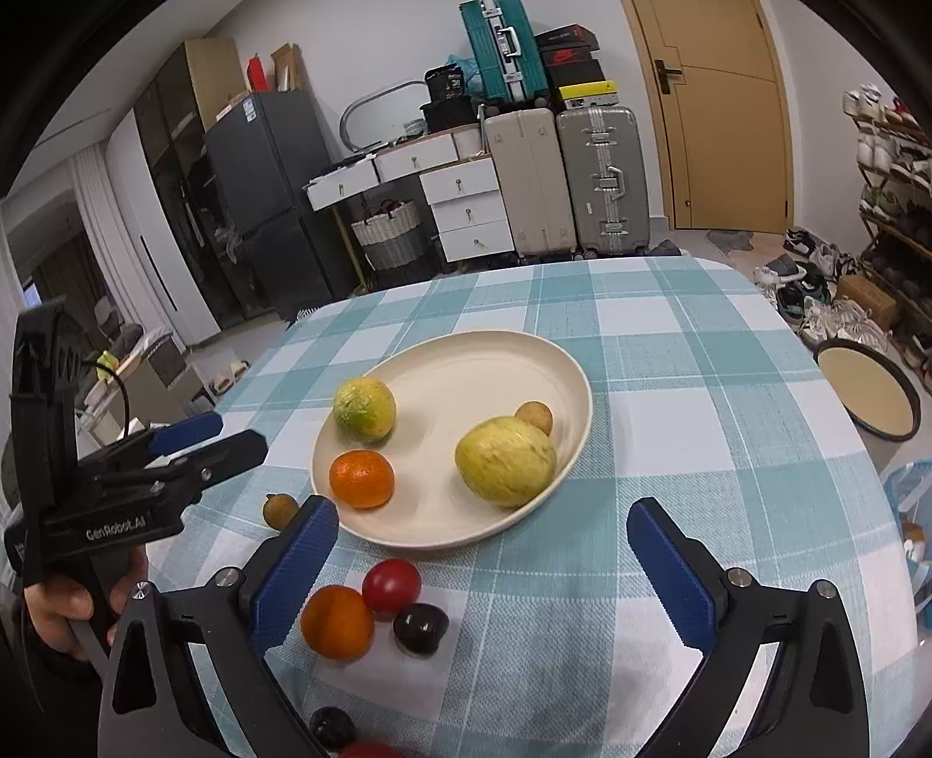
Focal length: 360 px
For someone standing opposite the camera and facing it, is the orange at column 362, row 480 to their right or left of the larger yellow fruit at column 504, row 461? right
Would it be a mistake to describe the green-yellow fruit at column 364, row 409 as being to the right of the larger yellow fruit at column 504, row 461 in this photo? yes
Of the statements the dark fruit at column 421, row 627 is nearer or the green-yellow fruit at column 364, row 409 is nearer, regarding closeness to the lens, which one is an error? the green-yellow fruit is nearer
